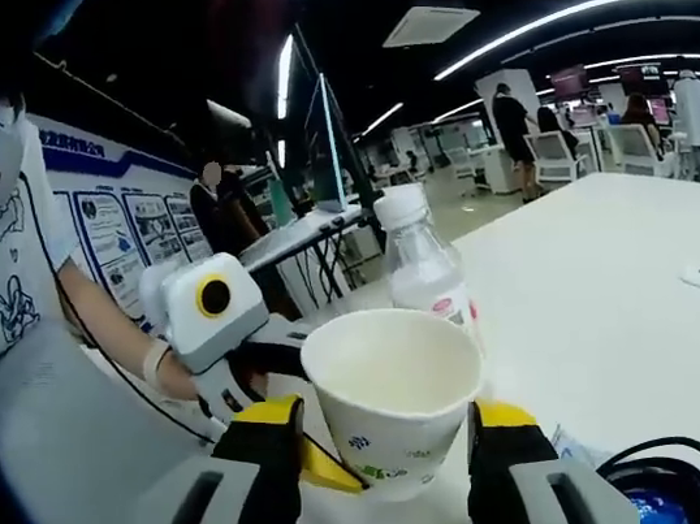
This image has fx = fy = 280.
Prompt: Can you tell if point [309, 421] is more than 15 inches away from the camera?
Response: nope

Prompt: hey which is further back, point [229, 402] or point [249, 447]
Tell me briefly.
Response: Farther: point [229, 402]

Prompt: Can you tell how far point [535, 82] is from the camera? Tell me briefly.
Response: The depth is 142.8 inches.

